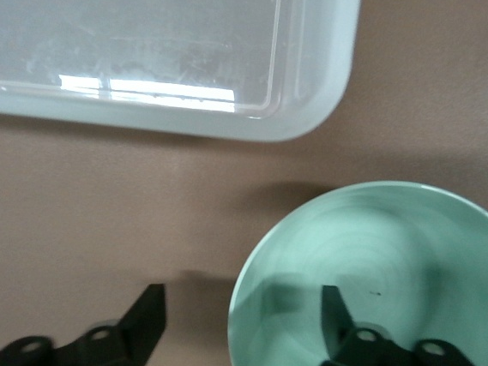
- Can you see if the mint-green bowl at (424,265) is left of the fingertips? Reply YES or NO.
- NO
